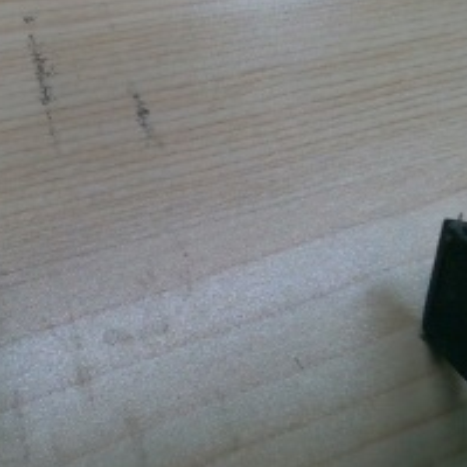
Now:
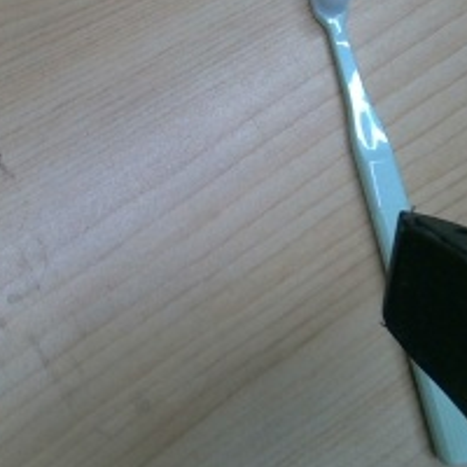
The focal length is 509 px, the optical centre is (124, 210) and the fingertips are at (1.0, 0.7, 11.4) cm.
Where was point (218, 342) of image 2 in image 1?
out of view
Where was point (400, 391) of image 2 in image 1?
out of view
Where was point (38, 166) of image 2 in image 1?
[206, 141]
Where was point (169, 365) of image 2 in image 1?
out of view
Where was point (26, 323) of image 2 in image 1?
[129, 389]
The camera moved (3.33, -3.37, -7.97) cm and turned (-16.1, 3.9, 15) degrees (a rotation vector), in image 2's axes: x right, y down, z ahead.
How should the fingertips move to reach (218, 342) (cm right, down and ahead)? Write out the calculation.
Match in image 1: out of view, so can't triangulate
Estimated depth ≈ 17.2 cm
Right of the camera = (x - centre x) × depth / focal length = (218 - 124) × 17.2 / 509 = 3.2 cm
Down from the camera = (y - centre y) × depth / focal length = (342 - 210) × 17.2 / 509 = 4.5 cm
From the fingertips = (right, down, depth) - fingertips = (3.2, 4.5, 17.2) - (1.0, 0.7, 11.4) = (2.2, 3.8, 5.8) cm
Is that point where the fingertips would close? no
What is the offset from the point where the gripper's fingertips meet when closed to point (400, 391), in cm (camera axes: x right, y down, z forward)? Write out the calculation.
Match in image 1: out of view, so can't triangulate
Estimated depth ≈ 16.7 cm
Right of the camera ≈ 9.2 cm
Down from the camera ≈ 6.0 cm
From the fingertips = (right, down, depth) - fingertips = (9.2, 6.0, 16.7) - (1.0, 0.7, 11.4) = (8.2, 5.3, 5.3) cm
Is that point where the fingertips would close? no
